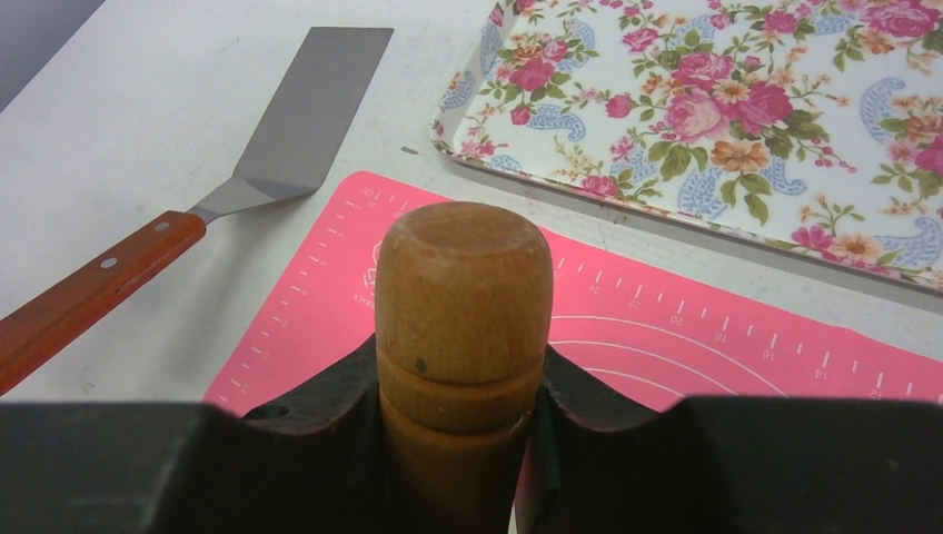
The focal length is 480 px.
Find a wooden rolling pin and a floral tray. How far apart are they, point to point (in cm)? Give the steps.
Wooden rolling pin: pixel (463, 269), depth ≈ 6.4 cm
Floral tray: pixel (737, 117), depth ≈ 24.2 cm
Difference in the image plane ≈ 15.7 cm
Depth difference = 24.2 - 6.4 = 17.8 cm
Straight-line distance = √(difference in the image plane² + depth difference²) = √(15.7² + 17.8²) = 23.7 cm
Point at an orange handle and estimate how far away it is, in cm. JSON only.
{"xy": [60, 314], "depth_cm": 19.3}
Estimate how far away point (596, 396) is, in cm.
8.2
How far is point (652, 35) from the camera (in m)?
0.28
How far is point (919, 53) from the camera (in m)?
0.23
